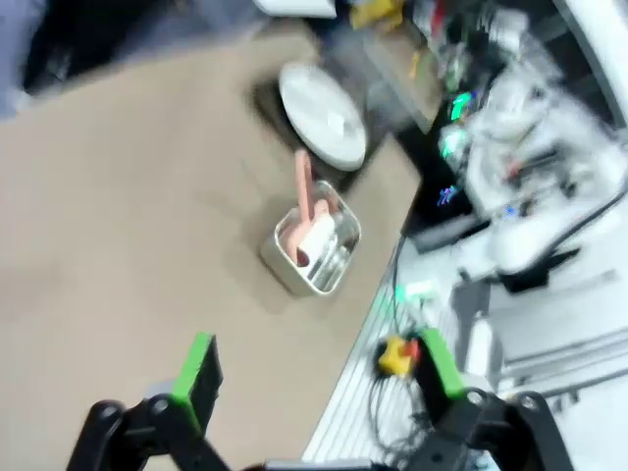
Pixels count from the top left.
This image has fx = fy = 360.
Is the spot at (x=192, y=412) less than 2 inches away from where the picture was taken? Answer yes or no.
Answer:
No.
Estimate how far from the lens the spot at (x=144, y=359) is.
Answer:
13.9 inches.
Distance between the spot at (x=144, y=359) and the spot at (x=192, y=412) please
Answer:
12.3 inches.
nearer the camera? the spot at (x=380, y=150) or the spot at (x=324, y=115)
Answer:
The spot at (x=324, y=115).
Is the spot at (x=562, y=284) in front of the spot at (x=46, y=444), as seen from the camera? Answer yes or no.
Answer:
No.
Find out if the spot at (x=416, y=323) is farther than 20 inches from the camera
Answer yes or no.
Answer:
Yes.
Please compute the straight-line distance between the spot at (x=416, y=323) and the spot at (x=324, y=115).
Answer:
24.3 inches.
